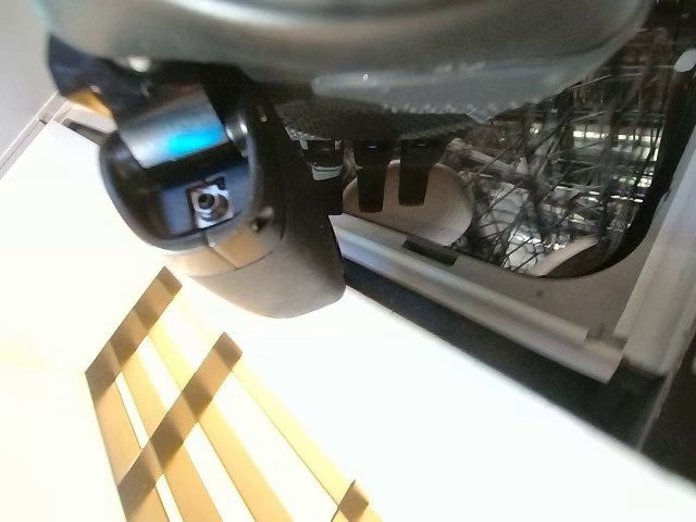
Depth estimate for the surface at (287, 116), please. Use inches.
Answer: Looks like 2.7 inches.
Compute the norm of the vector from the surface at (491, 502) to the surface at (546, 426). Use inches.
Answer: Estimated: 0.9 inches.
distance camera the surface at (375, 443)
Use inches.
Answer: I'd estimate 2.9 inches.
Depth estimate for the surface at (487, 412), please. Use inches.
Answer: It's 3.4 inches away.
